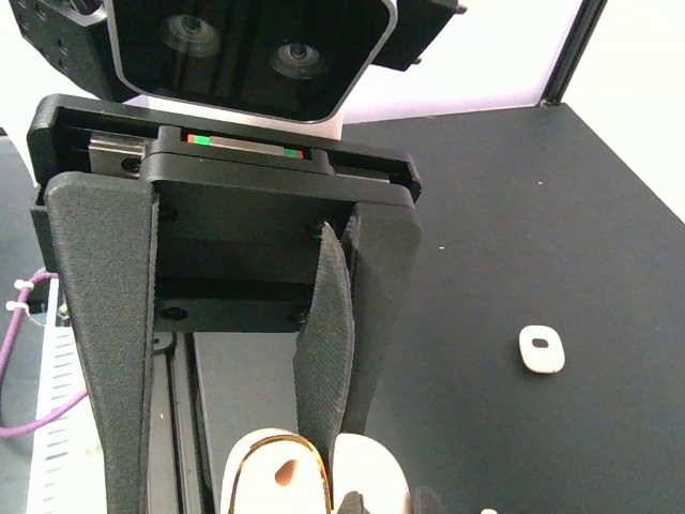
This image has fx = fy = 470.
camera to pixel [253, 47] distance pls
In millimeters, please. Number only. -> 88
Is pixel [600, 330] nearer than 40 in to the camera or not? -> yes
